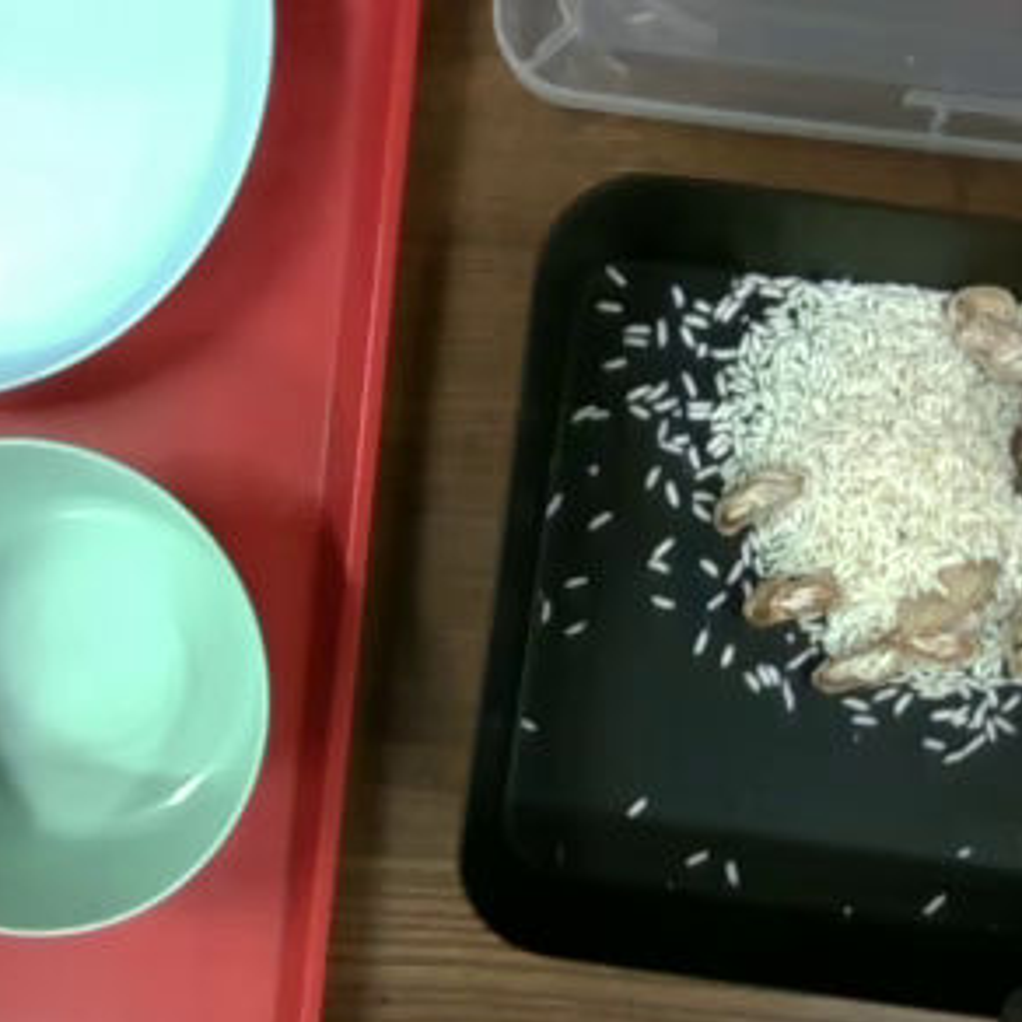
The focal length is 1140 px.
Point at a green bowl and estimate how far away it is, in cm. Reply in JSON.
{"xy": [22, 631], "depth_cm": 31.3}
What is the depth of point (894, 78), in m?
0.285
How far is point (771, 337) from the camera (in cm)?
29.5
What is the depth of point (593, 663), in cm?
30.5
